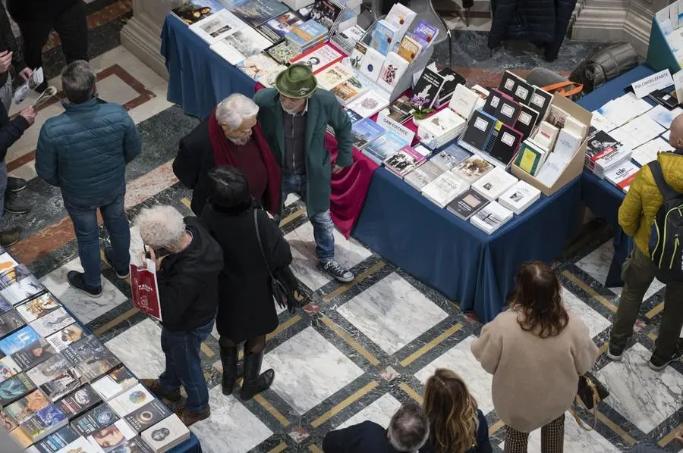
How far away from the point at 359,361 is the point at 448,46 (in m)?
3.52

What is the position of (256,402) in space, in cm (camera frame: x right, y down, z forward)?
(-51, 105, 633)

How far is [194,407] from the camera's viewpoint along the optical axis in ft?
20.0

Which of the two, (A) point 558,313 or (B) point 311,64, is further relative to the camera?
(B) point 311,64

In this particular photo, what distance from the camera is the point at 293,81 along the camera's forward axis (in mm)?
6035

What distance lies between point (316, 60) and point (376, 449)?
3.91 m

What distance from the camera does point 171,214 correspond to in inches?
195

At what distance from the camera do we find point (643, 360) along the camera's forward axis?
6660mm

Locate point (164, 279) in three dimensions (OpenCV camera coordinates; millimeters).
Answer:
(-853, 257, 5105)

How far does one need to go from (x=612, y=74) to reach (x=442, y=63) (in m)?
1.62

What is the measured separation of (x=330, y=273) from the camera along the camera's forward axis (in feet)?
23.2

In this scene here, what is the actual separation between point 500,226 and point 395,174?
0.76 m

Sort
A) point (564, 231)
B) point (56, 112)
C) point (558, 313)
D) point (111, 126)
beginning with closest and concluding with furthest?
1. point (558, 313)
2. point (111, 126)
3. point (564, 231)
4. point (56, 112)

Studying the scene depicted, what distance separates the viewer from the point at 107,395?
5.40 metres

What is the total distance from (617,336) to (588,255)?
94cm

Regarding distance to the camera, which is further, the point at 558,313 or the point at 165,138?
the point at 165,138

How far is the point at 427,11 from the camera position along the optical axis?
28.1ft

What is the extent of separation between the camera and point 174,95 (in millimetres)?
8320

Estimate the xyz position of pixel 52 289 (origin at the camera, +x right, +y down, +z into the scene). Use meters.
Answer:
(-1.88, 0.41, 6.93)

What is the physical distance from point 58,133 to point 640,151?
373 centimetres

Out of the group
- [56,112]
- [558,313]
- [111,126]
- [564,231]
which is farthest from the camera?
[56,112]

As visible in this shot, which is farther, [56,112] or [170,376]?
[56,112]

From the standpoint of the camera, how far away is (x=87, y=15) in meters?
9.30
